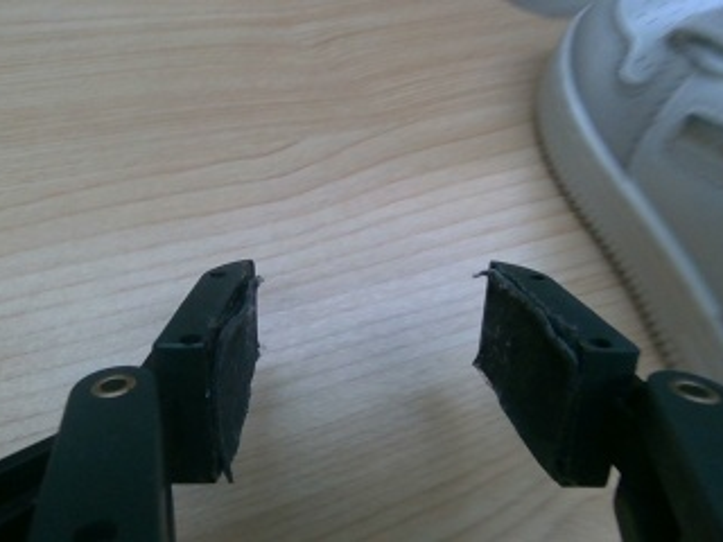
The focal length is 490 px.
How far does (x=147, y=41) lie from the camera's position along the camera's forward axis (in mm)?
177

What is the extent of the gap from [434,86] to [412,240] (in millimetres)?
69

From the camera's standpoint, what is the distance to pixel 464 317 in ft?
0.43

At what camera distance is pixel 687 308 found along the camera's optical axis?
4.84 inches

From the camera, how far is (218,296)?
0.08 m

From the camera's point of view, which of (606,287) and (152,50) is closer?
(606,287)

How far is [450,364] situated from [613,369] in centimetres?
5.7

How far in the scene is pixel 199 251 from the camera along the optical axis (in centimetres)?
13.3

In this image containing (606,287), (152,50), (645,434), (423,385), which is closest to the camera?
(645,434)

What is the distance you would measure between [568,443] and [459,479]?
44 mm

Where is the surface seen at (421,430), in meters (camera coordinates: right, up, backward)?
(0.014, -0.037, -0.115)

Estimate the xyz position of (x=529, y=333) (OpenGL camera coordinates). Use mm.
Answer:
(27, -10, -83)

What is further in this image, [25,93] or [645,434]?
[25,93]

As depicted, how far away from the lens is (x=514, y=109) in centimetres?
17.8

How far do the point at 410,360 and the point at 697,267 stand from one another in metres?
0.07

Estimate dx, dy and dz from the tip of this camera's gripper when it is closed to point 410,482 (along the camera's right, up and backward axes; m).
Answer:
(0.010, -0.039, 0.005)

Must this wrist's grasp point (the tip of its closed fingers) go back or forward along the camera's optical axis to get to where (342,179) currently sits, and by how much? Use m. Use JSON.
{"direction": "forward", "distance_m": 0.038}

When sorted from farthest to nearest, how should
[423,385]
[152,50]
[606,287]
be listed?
[152,50] > [606,287] > [423,385]

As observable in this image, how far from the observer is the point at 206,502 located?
101 mm

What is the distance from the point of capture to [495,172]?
16.1cm

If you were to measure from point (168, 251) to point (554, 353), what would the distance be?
10.1cm

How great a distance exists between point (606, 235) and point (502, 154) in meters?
0.04

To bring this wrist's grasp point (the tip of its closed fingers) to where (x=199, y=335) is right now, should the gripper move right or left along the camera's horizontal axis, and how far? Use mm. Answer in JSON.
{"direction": "left", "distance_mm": 24}

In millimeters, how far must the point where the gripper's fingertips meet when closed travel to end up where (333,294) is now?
19

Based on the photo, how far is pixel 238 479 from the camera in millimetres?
105

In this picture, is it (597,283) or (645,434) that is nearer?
(645,434)

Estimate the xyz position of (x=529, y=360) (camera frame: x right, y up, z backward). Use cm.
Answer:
(2.7, -1.5, -8.3)
